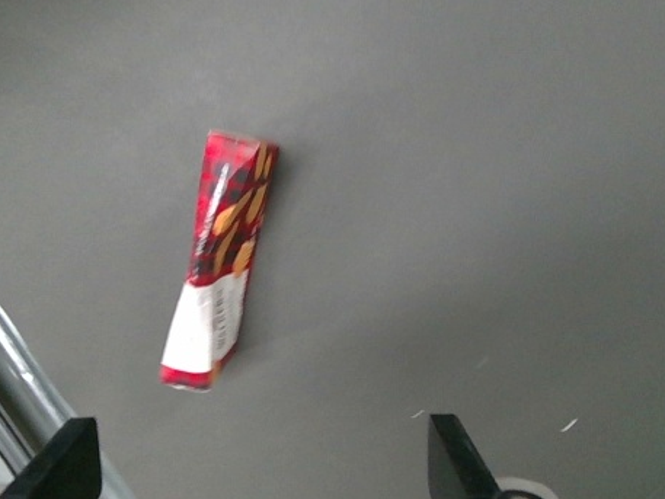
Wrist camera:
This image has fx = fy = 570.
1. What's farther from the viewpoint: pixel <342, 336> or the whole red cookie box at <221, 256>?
Pixel <342, 336>.
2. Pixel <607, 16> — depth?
51.1 cm.
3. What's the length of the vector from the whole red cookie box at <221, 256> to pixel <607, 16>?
40.3 cm.
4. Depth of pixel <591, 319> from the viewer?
55.8 cm.
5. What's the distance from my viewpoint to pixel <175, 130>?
53.1 cm.
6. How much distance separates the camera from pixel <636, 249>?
54.6 cm.
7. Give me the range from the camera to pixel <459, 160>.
53.4 cm.
